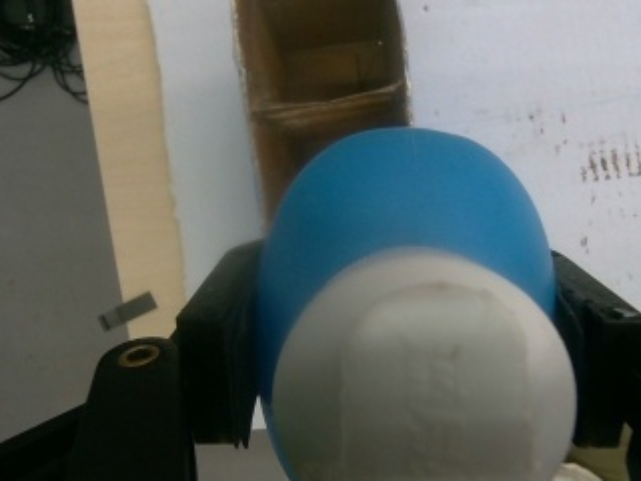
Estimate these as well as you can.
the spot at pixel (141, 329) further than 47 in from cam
No
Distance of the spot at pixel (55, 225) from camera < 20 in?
No
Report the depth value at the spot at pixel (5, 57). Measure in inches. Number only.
45.6
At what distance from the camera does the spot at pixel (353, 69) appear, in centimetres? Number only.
42.7
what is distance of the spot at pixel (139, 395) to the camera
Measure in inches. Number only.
2.5
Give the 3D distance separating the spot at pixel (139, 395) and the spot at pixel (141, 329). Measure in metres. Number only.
0.479
